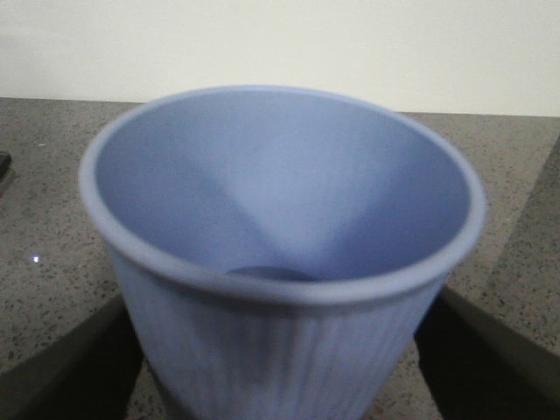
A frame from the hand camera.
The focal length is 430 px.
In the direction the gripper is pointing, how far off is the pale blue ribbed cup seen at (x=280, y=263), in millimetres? roughly 25 mm
